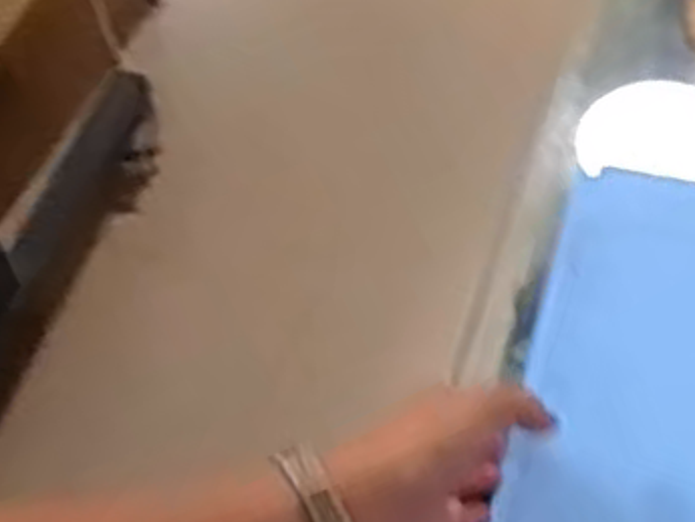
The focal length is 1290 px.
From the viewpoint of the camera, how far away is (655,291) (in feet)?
2.352

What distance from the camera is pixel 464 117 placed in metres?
2.503

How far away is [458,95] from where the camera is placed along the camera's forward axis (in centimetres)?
248.3

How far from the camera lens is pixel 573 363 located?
71.1 cm

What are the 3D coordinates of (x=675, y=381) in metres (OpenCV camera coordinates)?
(0.180, 0.067, 0.695)

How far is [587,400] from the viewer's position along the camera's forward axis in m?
0.702

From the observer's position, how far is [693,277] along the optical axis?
0.716m

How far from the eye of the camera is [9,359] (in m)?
1.764

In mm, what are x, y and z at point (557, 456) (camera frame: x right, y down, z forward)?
(114, 105, 696)

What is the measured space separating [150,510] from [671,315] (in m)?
0.322

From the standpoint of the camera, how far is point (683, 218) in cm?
74.2

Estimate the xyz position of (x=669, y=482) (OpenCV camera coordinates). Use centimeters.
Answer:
(17.2, 11.9, 68.0)

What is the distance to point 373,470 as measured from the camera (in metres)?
0.560
